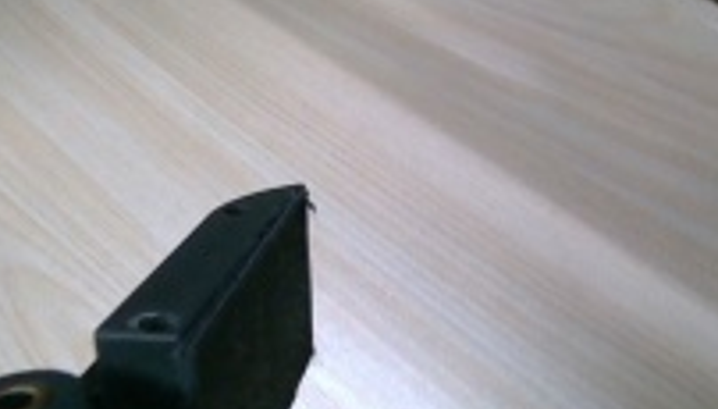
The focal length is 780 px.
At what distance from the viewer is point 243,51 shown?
0.250 m

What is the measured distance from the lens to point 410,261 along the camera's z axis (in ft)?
0.652

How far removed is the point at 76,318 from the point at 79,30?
0.349 feet

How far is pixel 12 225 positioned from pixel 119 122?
1.84 inches

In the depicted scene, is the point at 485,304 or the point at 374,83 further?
the point at 374,83

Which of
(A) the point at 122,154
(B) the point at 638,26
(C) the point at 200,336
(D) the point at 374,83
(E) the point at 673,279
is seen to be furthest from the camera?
(A) the point at 122,154

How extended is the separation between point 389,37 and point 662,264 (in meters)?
0.104

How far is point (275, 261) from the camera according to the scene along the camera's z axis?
0.289ft

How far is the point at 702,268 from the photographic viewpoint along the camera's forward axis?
0.542ft

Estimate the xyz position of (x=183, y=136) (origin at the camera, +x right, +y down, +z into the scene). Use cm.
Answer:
(-5.3, -2.1, 24.8)

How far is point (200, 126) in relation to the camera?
246mm

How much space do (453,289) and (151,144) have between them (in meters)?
0.114

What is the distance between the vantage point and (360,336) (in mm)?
198

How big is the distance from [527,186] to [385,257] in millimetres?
41

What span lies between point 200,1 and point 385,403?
15.1 centimetres

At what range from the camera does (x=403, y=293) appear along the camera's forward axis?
197 millimetres

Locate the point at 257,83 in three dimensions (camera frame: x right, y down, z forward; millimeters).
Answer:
(-30, -37, 242)

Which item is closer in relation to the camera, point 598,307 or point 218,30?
point 598,307

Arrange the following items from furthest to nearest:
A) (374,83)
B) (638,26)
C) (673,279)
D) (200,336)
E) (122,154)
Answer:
(122,154) → (374,83) → (638,26) → (673,279) → (200,336)

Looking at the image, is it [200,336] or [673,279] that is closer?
[200,336]

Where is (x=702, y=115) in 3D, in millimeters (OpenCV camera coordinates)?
(83, -21, 176)

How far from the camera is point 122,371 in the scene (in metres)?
0.071

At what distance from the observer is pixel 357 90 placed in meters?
0.225
